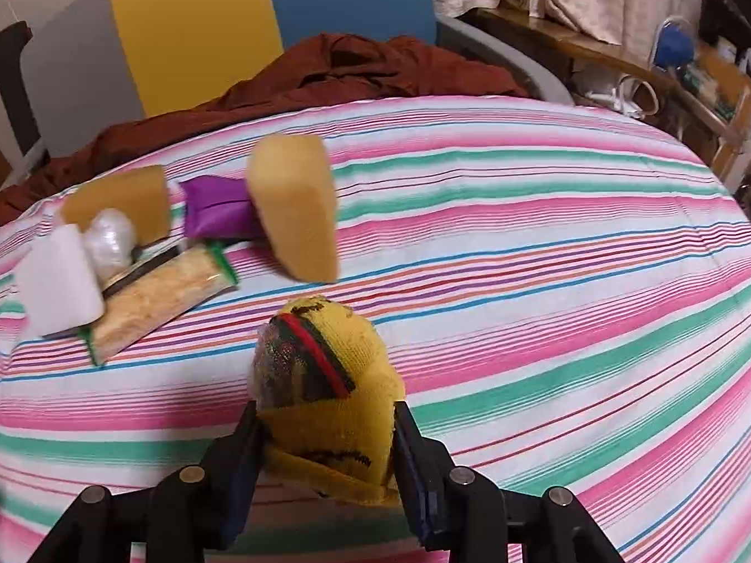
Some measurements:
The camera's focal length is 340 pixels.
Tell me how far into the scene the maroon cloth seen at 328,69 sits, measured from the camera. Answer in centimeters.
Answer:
Roughly 37.9 centimeters.
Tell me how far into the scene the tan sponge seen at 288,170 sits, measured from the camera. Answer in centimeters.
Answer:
Roughly 14.6 centimeters.
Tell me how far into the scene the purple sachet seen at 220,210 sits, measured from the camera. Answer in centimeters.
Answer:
Roughly 18.4 centimeters.
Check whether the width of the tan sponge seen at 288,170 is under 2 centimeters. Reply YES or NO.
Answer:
NO.
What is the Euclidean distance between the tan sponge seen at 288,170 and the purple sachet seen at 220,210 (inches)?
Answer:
Somewhere around 2.3 inches.
